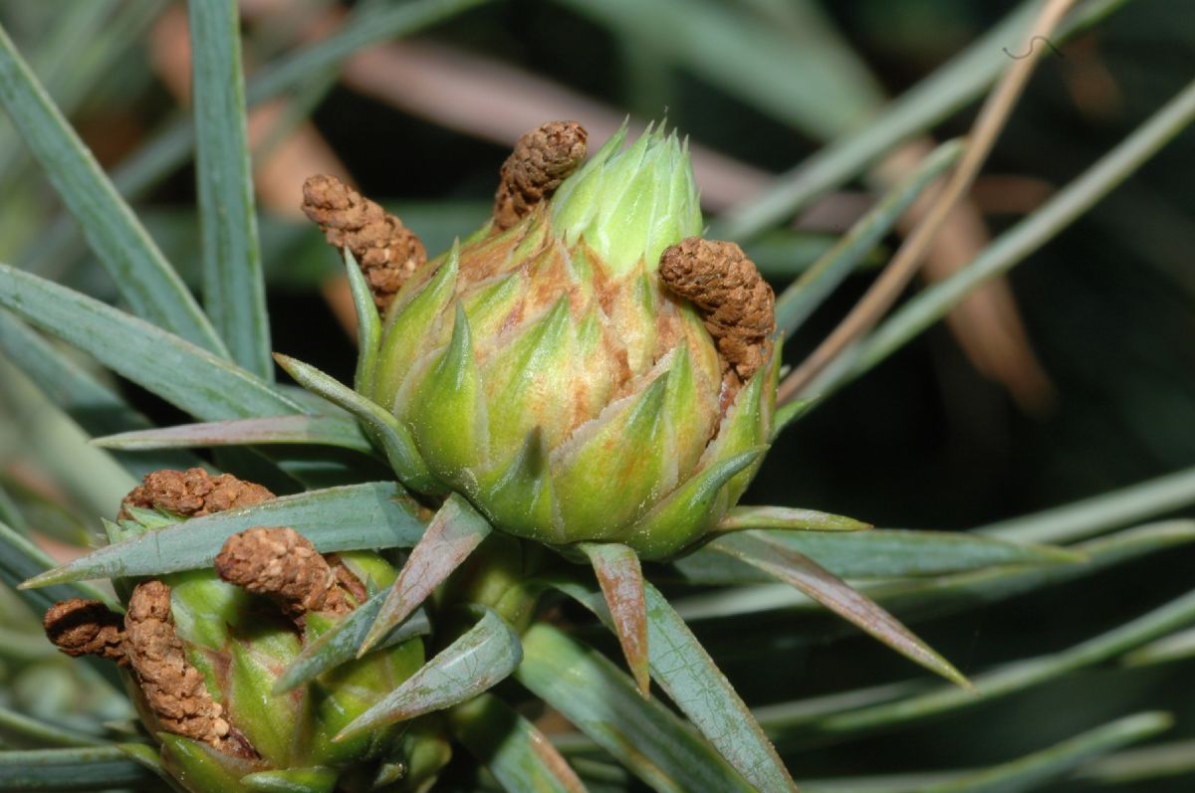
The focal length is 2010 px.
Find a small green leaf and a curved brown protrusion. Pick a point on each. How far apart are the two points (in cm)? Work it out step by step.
Small green leaf: at (295, 511), depth ≈ 11.1 cm
Curved brown protrusion: at (724, 298), depth ≈ 11.1 cm
Difference across the image ≈ 2.6 cm
Depth difference = 11.1 - 11.1 = 0.0 cm
Total distance = √(difference across the image² + depth difference²) = √(2.6² + 0.0²) = 2.6 cm
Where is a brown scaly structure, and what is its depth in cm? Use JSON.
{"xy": [172, 673], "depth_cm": 10.9}
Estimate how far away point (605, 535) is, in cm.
11.2
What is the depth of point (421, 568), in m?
0.108
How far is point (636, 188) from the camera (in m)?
0.114
